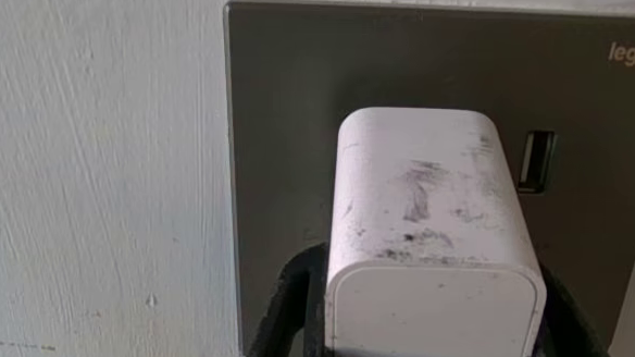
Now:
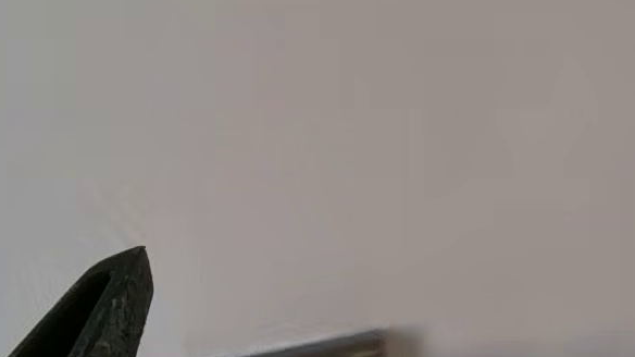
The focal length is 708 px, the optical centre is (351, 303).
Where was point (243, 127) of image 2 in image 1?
out of view
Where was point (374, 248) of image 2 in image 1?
out of view
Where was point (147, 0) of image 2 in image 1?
out of view
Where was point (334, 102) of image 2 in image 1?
out of view
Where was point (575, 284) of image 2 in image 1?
out of view
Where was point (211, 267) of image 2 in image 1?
out of view
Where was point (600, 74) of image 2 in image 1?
out of view
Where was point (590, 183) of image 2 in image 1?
out of view
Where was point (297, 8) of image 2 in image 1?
out of view
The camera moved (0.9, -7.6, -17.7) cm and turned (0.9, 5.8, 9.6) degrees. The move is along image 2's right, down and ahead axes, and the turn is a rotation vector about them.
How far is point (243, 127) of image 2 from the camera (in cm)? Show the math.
Match in image 1: out of view, so can't triangulate
Estimated depth ≈ 26.7 cm
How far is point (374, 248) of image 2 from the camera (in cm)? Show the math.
Match in image 1: out of view, so can't triangulate
Estimated depth ≈ 30.2 cm
